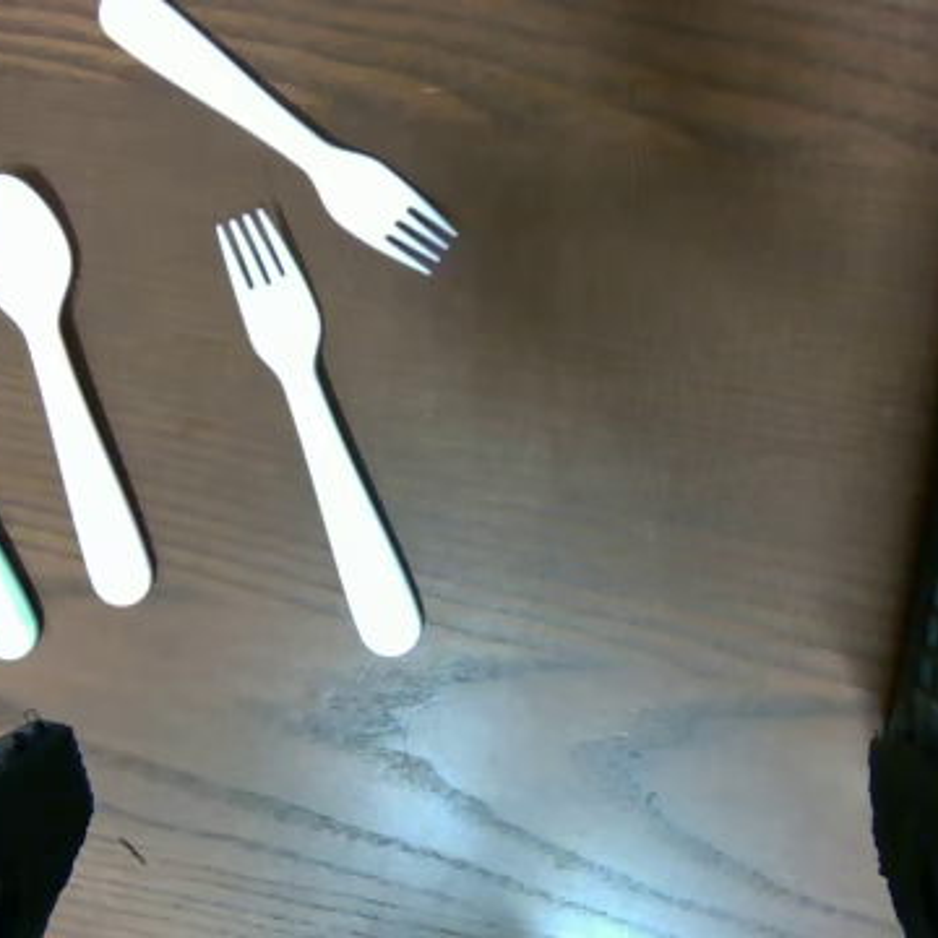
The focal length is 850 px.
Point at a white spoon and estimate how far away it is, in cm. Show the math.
Location: (24, 251)
Opposite edges: (2, 175), (125, 606)
Apparent size = sqrt((125 - 2)^2 + (606 - 175)^2) = 448 px
Actual size ≈ 16.5 cm
Distance = focal length * actual size / apparent size = 850 * 16.5 / 448 = 31.3 cm
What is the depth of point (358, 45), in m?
0.302
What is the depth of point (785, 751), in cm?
29.0
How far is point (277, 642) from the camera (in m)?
0.305
